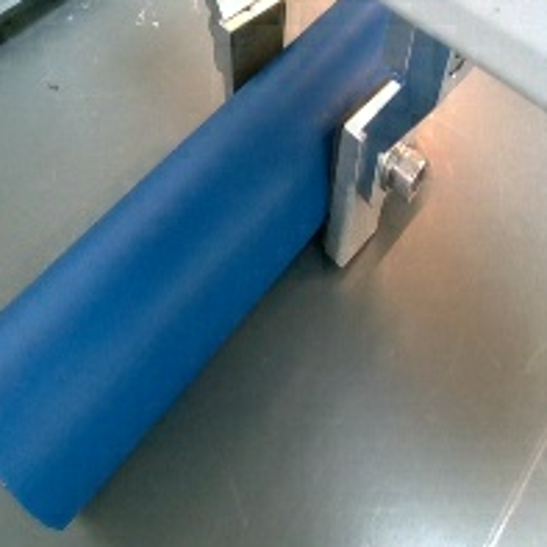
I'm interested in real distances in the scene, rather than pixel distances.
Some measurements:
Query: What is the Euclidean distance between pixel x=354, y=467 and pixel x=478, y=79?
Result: 13.0 cm
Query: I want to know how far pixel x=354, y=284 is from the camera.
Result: 13.8 cm
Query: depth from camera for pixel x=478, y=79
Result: 17.5 cm
